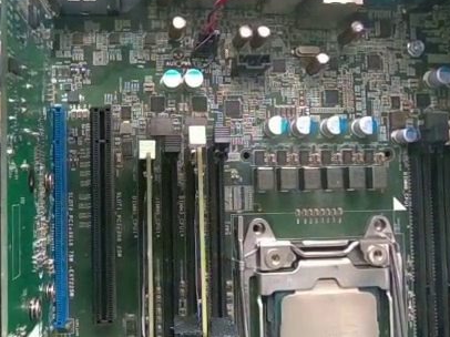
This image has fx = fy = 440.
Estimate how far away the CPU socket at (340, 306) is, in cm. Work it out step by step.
True size ≈ 7.4 cm
Endpoints: (241, 309), (404, 305)
Size in pixels = sqrt((404 - 241)^2 + (309 - 305)^2) = 163 px
Depth = focal length * true size / size in pixels = 440 * 7.4 / 163 = 20.0 cm
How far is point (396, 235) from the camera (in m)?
0.20
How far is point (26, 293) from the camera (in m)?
0.13
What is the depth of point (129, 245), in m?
0.19
